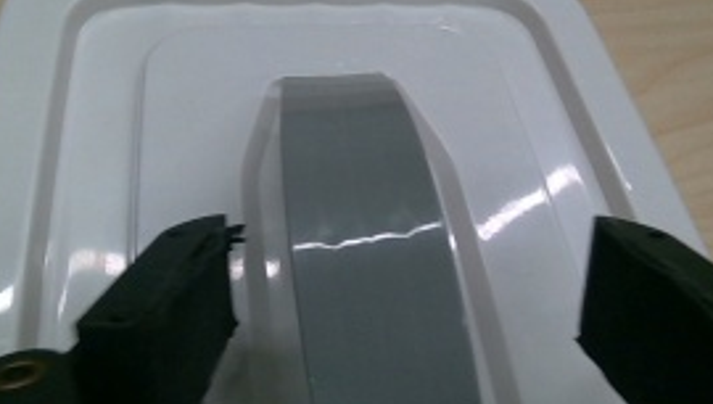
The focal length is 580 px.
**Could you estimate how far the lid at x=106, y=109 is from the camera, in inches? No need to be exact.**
6

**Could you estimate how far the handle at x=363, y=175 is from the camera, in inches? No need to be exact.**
4

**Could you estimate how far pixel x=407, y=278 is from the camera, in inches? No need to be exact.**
4

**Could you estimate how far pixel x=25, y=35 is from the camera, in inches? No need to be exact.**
6

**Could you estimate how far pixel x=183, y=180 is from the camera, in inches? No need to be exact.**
6

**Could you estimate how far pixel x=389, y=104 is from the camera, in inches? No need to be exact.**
4

